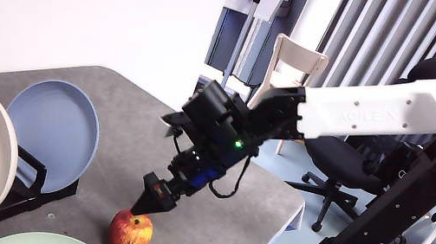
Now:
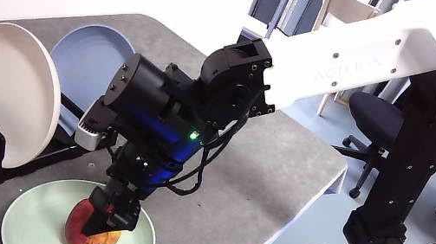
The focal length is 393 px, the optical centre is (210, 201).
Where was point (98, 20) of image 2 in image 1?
[56, 73]
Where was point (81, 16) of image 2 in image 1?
[39, 70]
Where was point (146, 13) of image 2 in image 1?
[104, 65]
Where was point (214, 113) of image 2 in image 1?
moved
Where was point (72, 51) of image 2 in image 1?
[30, 105]
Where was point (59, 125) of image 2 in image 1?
[17, 177]
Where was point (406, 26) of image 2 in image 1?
moved
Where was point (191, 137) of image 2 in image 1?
moved
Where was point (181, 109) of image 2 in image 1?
moved
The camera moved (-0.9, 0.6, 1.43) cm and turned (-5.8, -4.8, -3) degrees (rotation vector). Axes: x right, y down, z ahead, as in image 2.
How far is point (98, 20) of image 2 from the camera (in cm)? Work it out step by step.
Same point in image 1: (56, 73)
Lens distortion: small
Without the rotation = (56, 73) rotated by (5.8, 4.8, 3) degrees = (96, 24)
Disparity in y = 24 - 20 = 4 px, too small to triangulate
Depth ≈ 111.1 cm
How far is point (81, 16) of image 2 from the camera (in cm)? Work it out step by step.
Same point in image 1: (39, 70)
Lens distortion: small
Without the rotation = (39, 70) rotated by (5.8, 4.8, 3) degrees = (79, 21)
Disparity in y = 21 - 16 = 5 px, too small to triangulate
Depth ≈ 108.9 cm
